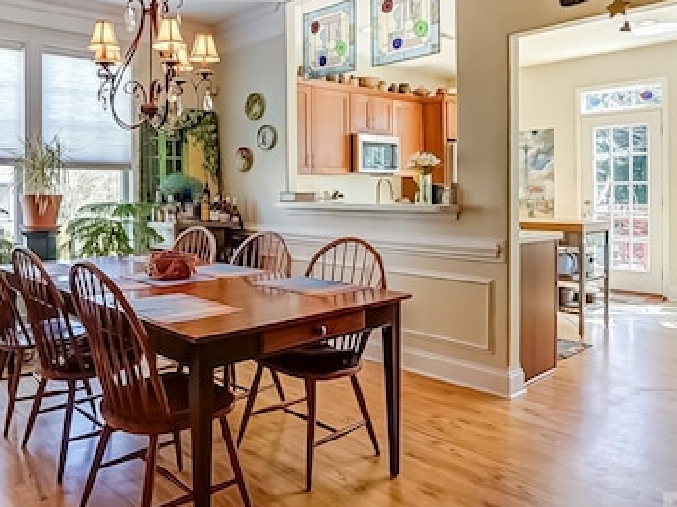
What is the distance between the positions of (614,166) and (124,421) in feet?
22.0

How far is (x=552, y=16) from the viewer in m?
3.45

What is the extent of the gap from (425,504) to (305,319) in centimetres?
90

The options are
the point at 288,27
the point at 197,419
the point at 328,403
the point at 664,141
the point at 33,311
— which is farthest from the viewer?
the point at 664,141

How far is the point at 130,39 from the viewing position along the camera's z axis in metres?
4.76

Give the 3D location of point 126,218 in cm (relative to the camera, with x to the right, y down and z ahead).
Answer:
(-172, -28, 470)

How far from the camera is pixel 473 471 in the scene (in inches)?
112

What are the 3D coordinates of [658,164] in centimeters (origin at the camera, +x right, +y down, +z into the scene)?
(335, -98, 704)

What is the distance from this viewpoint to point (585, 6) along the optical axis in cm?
333

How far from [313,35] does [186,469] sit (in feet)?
11.1

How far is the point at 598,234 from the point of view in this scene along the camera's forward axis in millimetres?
5465

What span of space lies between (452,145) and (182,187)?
378 cm

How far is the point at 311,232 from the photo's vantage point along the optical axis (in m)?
4.82

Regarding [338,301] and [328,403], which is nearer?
[338,301]

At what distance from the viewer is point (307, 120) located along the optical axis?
17.5 ft

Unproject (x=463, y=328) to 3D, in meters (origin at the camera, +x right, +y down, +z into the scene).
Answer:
(0.75, 0.45, 4.01)

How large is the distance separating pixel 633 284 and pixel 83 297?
669 cm

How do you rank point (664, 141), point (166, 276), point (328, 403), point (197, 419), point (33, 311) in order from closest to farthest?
point (197, 419) < point (33, 311) < point (166, 276) < point (328, 403) < point (664, 141)

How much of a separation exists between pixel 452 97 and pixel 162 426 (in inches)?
244

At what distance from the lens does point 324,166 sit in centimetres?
560

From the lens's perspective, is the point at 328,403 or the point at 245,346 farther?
the point at 328,403

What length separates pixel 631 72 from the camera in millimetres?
7056

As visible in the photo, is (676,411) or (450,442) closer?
(450,442)
